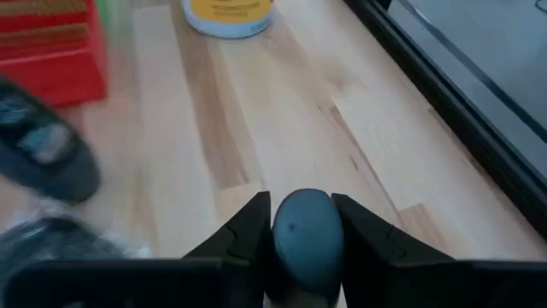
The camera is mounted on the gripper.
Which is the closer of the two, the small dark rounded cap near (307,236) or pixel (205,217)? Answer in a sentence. Between the small dark rounded cap near (307,236) and pixel (205,217), the one closer to the camera is the small dark rounded cap near (307,236).
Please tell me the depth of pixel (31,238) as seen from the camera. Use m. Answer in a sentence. The camera sees pixel (31,238) at a depth of 0.177 m.
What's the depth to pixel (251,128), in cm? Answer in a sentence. The range from the camera to pixel (251,128) is 24.9 cm.
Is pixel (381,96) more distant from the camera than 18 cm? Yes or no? Yes.
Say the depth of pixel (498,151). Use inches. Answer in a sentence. From the viewpoint of this photo, pixel (498,151) is 9.0 in away.
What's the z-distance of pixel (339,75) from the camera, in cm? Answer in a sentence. The z-distance from the camera to pixel (339,75) is 29.3 cm.
